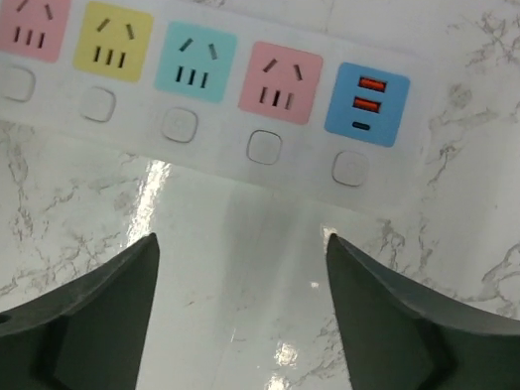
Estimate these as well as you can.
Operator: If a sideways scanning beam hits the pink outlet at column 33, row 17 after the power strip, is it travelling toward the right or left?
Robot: left
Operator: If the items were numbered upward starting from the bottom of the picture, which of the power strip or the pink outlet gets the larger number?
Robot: the pink outlet
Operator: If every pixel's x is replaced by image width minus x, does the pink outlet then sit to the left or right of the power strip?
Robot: right
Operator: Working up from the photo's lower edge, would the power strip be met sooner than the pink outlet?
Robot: yes
